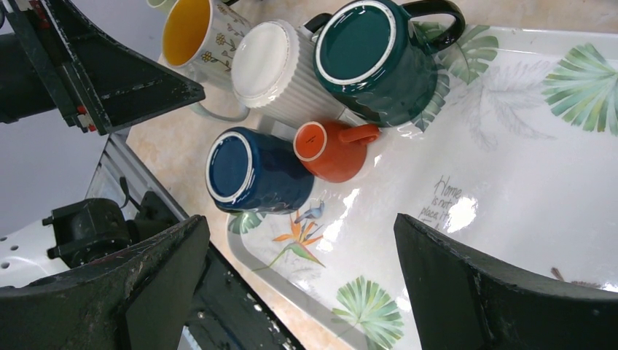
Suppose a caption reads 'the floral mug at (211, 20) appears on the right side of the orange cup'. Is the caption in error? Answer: Yes.
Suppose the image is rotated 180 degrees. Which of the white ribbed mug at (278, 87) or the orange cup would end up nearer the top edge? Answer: The orange cup.
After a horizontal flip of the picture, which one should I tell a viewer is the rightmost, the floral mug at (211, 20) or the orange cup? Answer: The floral mug.
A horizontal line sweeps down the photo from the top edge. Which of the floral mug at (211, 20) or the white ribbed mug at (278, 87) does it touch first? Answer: The floral mug.
